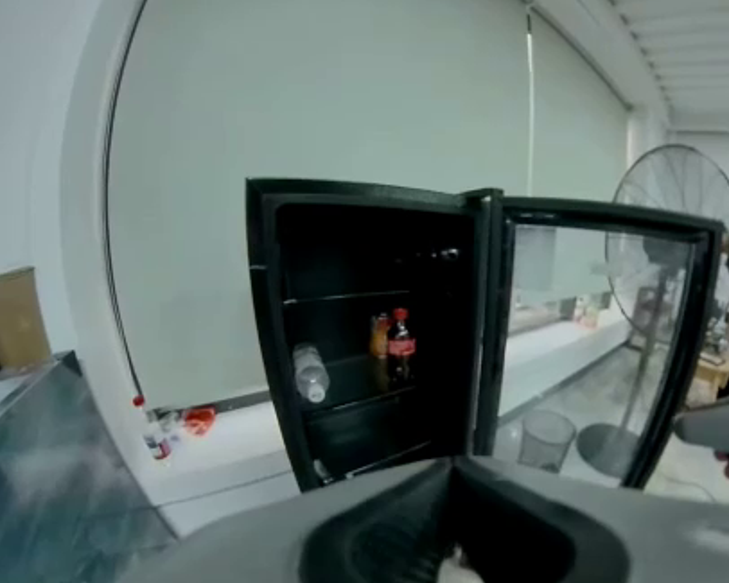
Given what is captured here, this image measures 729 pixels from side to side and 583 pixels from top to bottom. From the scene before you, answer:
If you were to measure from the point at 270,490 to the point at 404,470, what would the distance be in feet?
3.298

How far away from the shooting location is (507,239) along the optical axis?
0.406m

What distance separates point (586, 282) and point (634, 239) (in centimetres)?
11.3

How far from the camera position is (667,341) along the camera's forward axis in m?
0.262

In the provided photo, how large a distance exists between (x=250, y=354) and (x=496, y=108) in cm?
153.0

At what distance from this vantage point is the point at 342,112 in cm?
90.4

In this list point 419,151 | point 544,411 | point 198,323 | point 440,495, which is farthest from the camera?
point 419,151

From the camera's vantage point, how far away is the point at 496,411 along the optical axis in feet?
1.530

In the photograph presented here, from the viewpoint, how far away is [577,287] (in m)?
0.370

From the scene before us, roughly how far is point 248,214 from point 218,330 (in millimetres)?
686

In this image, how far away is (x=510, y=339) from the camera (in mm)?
445

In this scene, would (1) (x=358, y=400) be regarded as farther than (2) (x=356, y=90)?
No

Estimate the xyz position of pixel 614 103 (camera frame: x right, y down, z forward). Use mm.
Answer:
(2165, -1929, 1577)

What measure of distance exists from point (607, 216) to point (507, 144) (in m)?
1.140

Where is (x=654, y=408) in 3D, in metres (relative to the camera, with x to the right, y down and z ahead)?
(0.496, 0.201, 0.266)

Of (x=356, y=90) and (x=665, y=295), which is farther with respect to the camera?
(x=356, y=90)

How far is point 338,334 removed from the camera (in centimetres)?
71.4

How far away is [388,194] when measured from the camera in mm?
398

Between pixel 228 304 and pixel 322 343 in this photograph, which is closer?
pixel 322 343

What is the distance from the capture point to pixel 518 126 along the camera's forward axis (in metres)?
1.177

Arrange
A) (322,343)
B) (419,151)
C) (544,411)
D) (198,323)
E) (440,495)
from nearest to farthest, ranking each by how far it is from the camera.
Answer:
(440,495) → (544,411) → (322,343) → (198,323) → (419,151)

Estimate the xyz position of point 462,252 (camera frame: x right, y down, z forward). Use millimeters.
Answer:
(175, -76, 468)

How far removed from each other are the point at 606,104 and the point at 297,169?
8.642 feet
